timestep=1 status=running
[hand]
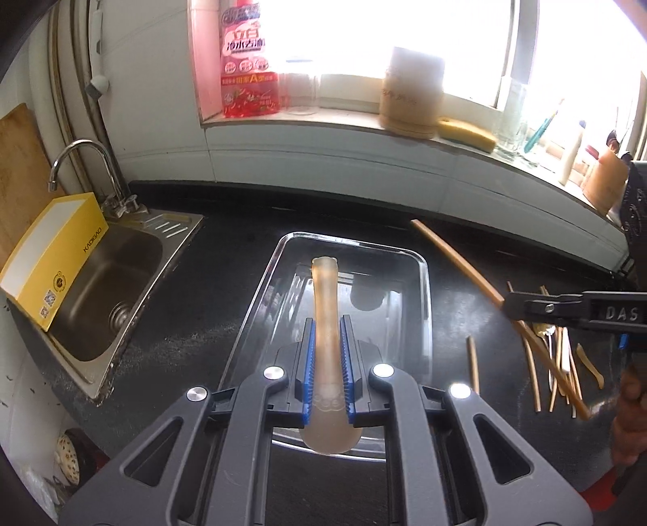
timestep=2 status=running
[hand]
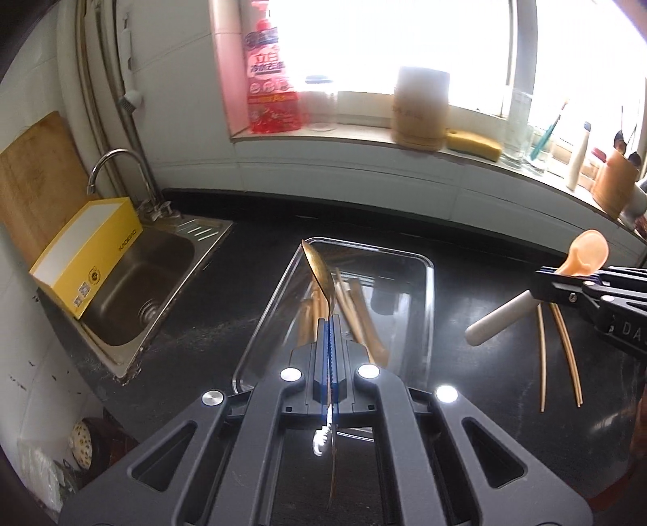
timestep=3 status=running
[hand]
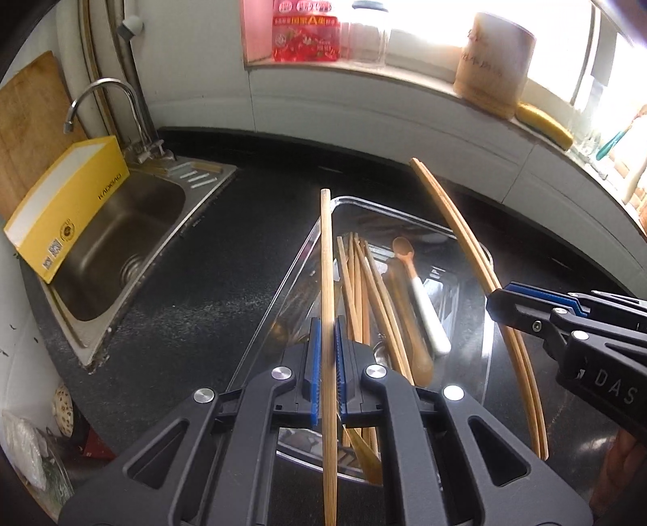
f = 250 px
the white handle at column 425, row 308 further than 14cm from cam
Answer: Yep.
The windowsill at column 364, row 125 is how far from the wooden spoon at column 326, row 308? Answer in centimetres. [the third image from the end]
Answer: Roughly 32.1cm in a straight line.
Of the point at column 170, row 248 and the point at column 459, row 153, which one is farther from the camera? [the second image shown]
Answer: The point at column 170, row 248 is further.
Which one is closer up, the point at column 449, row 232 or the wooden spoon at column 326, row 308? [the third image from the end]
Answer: The wooden spoon at column 326, row 308 is the nearer one.
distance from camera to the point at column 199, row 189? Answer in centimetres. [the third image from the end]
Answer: Close to 48.3cm.
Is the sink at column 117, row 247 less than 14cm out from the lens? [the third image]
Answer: Nope.
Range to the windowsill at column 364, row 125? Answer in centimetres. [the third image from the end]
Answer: Approximately 34.4cm.
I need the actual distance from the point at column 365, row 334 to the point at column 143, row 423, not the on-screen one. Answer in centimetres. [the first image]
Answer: It's about 31.9cm.
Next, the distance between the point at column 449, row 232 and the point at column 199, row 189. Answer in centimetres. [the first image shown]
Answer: 52.6cm or so.
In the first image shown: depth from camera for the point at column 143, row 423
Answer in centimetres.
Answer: I'd say 20.1cm.
